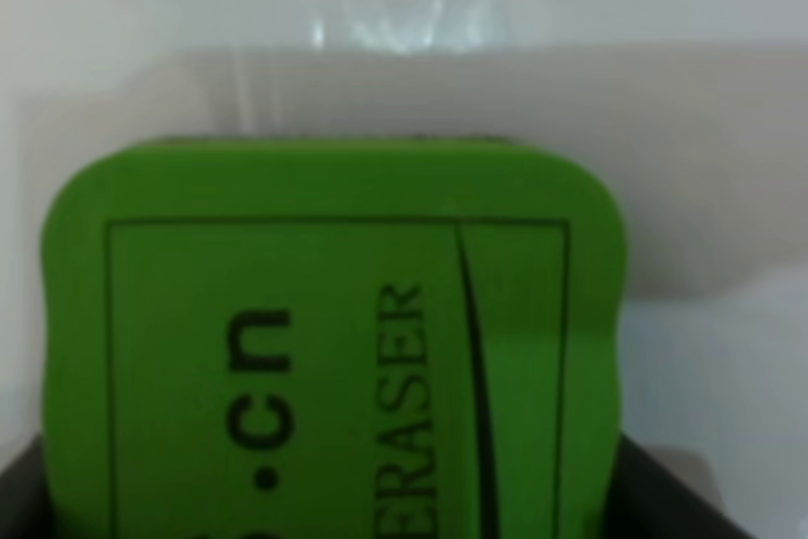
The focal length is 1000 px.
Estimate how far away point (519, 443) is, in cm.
9.7
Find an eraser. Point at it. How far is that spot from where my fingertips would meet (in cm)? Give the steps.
Where the fingertips would meet: at (320, 478), depth ≈ 12.0 cm
Eraser: at (329, 392), depth ≈ 9.6 cm
Forward = object depth - fingertip depth = 9.6 - 12.0 = -2.4 cm
Right of the fingertips ≈ 0.0 cm
Down from the fingertips ≈ -1.4 cm
Total distance = √(forward² + right² + down²) = √((-2.4)² + 0.0² + (-1.4)²) = 2.8 cm
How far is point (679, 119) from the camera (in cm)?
12.2
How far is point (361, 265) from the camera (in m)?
0.095
